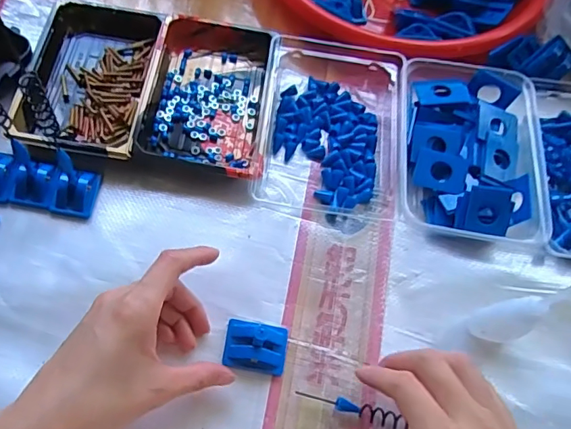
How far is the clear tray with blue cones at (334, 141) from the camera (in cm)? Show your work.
Endpoints: (316, 41), (316, 219)
Physical span: about 15.5 cm
Span in the image = 219 - 41 = 178 px
Focal length: about 500 px
Depth = focal length * physical span / span in the image = 500 * 15.5 / 178 = 43.5 cm
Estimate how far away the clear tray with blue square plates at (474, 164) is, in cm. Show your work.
Endpoints: (474, 66), (474, 239)
Physical span: about 14.5 cm
Span in the image = 239 - 66 = 173 px
Depth = focal length * physical span / span in the image = 500 * 14.5 / 173 = 41.9 cm
